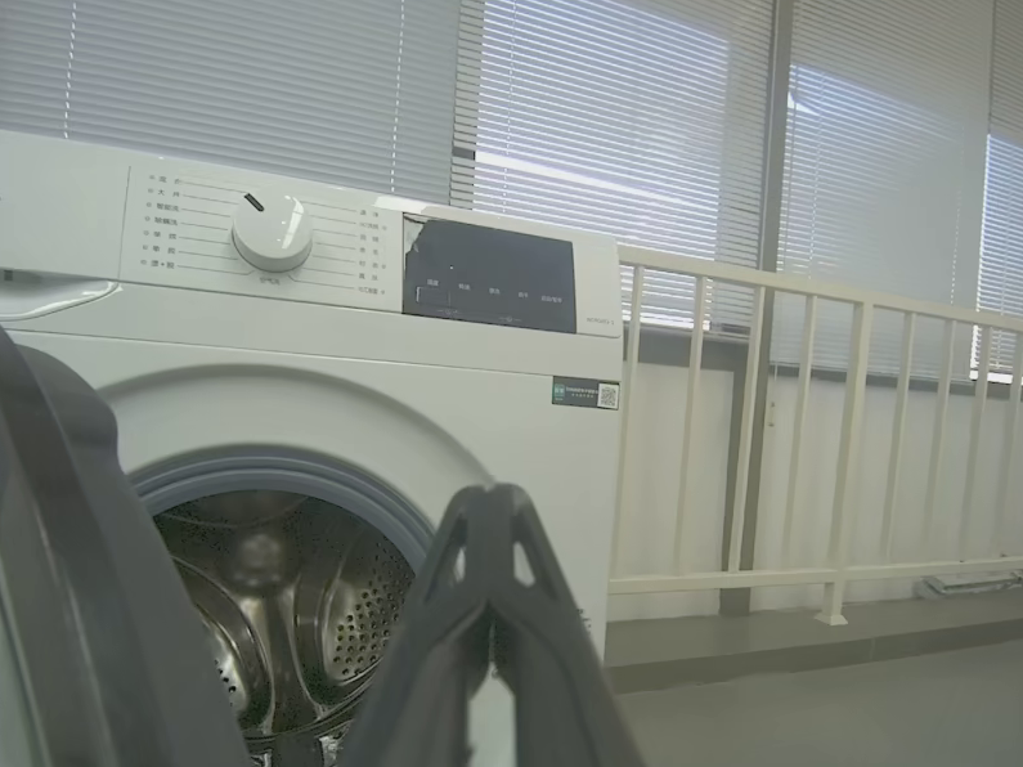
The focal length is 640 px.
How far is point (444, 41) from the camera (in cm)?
135.9
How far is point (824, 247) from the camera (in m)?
1.69
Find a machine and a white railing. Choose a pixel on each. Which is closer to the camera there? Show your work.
Machine: at (345, 346), depth ≈ 46.7 cm
White railing: at (946, 526), depth ≈ 169.4 cm
Comparison: 46.7 < 169.4
Closer to the camera: machine
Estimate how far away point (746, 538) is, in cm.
151.9
